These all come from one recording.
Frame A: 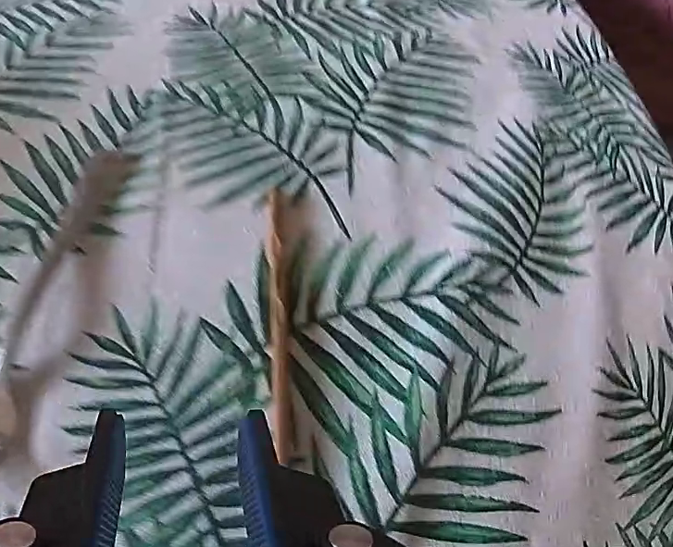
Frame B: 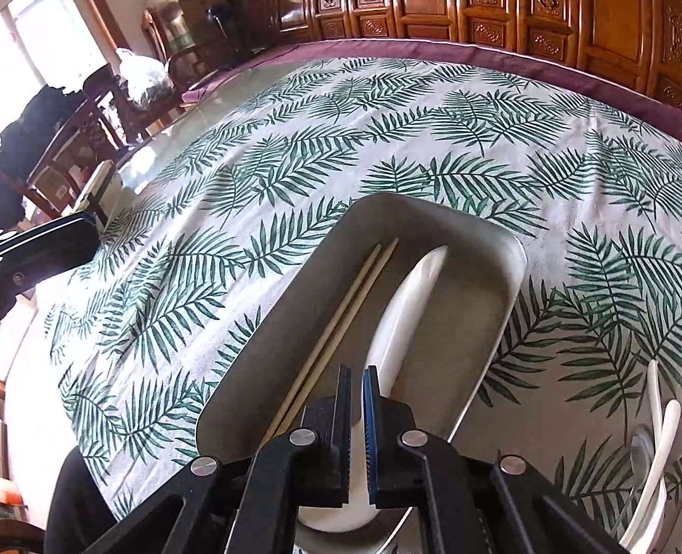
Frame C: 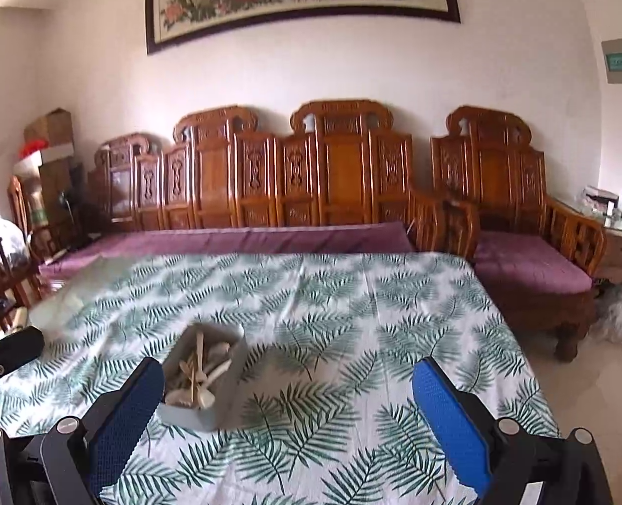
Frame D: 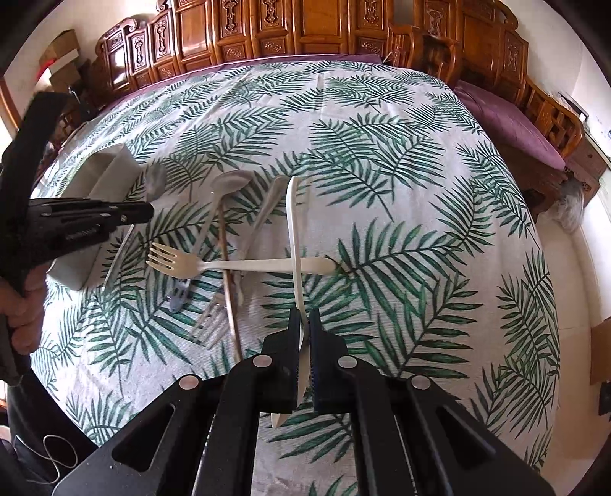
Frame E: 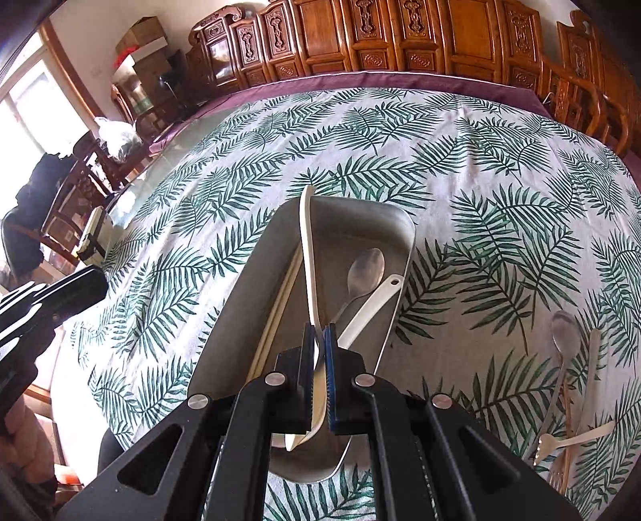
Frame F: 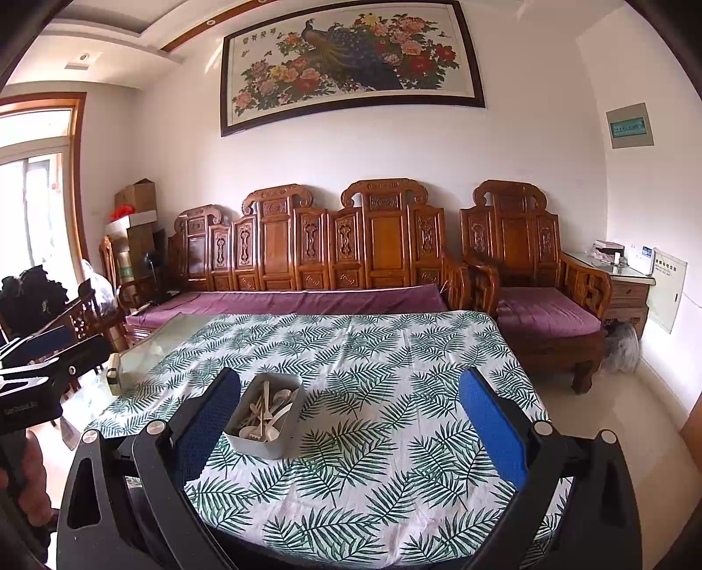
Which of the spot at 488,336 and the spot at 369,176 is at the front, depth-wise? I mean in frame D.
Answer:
the spot at 488,336
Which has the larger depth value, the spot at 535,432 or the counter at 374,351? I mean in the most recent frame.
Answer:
the counter at 374,351
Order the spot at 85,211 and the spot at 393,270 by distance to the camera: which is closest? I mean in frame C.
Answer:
the spot at 393,270
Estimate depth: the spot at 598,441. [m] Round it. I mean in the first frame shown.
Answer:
about 0.21 metres
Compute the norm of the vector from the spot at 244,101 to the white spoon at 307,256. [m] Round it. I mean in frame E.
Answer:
about 1.24 metres
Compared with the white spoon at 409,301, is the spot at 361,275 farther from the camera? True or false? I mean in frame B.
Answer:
true
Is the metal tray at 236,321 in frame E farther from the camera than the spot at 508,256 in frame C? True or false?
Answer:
false
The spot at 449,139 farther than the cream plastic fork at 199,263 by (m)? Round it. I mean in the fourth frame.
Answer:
about 0.09 metres
